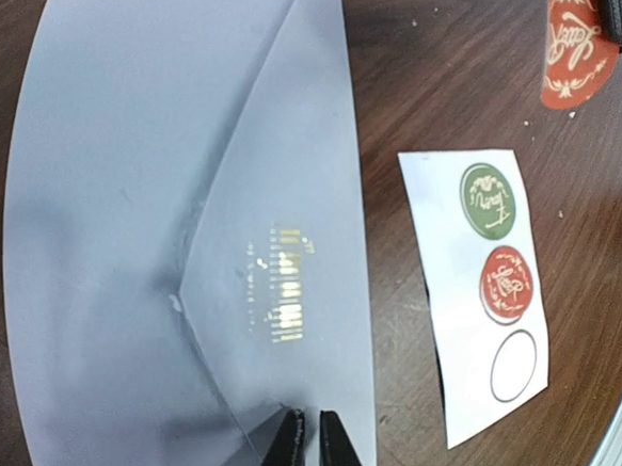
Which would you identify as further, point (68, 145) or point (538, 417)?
point (538, 417)

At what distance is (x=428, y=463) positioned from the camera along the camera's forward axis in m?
0.112

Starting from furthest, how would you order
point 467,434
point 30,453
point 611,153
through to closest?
point 611,153 > point 467,434 > point 30,453

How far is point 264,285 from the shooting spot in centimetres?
10.1

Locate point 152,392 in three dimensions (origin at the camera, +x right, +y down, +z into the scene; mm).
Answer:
(-44, 44, 87)

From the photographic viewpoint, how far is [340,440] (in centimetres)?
7.4

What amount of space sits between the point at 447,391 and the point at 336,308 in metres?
0.056

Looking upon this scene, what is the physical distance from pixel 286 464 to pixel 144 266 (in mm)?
62

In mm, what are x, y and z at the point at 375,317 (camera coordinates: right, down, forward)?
(21, 27, 112)

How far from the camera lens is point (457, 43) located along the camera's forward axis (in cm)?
14.7

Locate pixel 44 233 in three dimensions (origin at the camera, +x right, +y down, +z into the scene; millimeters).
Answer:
(-75, 0, 82)

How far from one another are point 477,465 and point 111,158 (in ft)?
0.583

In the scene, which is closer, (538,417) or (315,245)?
(315,245)

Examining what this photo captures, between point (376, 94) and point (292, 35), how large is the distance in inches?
1.48

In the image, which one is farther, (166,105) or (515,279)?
(515,279)

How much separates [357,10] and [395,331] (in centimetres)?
12.7

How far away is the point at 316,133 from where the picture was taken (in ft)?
0.373

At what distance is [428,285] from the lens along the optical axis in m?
0.121

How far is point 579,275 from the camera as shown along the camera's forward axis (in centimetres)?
15.7

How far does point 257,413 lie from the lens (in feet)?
0.311

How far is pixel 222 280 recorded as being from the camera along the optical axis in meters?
0.097

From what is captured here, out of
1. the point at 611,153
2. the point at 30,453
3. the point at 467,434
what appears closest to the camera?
the point at 30,453

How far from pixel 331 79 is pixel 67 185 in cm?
9.2
